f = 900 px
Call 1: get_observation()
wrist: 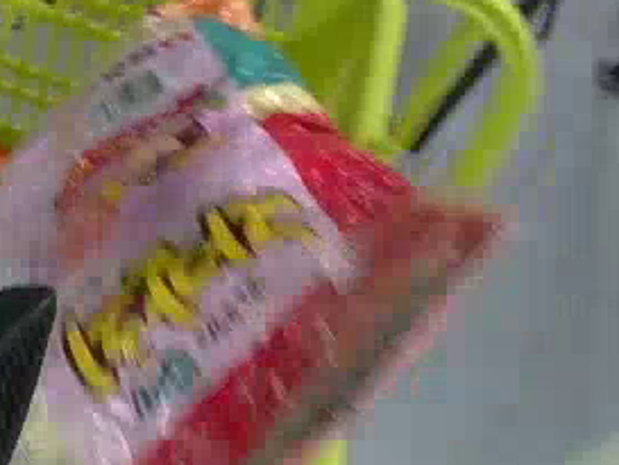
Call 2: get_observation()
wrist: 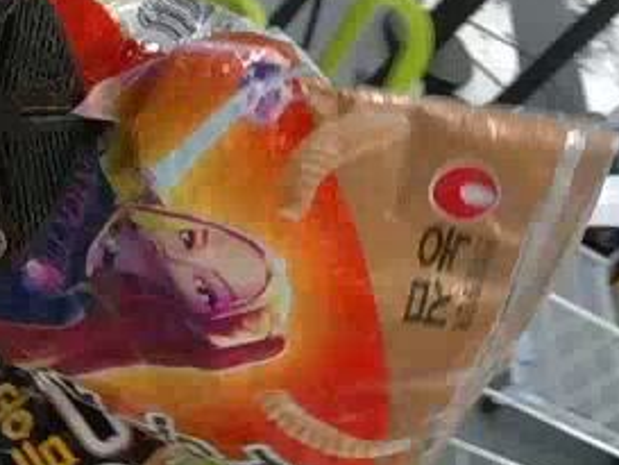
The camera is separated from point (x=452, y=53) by 2.6m.
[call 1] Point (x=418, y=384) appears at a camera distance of 1.5m.
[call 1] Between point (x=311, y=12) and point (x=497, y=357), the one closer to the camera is point (x=311, y=12).
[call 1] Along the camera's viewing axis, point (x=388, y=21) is 0.4m out.
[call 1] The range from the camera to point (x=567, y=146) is 1.9m.
